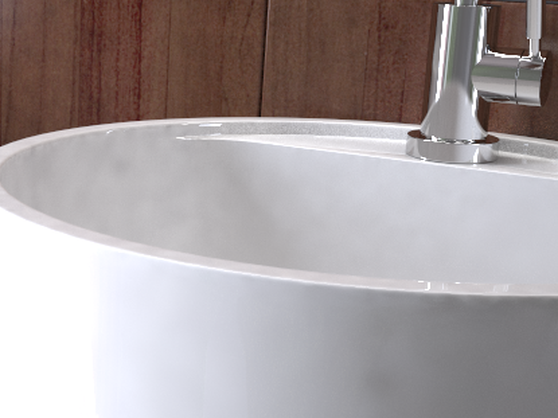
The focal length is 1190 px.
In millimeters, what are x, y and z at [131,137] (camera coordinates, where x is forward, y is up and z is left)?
(766, 46, 95)

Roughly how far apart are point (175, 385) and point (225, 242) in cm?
36

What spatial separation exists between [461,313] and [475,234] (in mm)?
319

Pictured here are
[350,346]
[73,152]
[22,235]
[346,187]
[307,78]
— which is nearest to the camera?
[350,346]

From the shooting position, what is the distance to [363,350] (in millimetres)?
442

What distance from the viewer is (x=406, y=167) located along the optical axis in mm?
764

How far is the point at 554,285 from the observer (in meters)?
0.46

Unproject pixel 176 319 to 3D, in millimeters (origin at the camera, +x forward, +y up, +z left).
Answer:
(457, -42, 39)

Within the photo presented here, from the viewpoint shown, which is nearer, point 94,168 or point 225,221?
point 94,168

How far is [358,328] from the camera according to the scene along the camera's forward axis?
1.45 feet

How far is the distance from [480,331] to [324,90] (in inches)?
17.3

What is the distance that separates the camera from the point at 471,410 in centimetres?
45

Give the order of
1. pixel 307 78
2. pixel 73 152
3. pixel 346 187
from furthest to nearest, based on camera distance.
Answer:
pixel 307 78
pixel 346 187
pixel 73 152

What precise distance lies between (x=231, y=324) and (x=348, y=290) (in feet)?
0.15

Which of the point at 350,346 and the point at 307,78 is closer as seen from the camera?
the point at 350,346

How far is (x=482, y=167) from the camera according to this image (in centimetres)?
75

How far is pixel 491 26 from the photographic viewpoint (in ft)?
2.47

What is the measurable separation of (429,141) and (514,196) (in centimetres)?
6

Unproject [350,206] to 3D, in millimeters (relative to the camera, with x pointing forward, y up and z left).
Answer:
(783, 2, -45)

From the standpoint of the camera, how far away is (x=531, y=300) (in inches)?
17.4

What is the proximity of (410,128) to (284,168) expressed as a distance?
9 cm

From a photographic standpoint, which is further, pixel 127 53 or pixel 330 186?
pixel 127 53

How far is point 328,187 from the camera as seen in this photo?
2.58ft
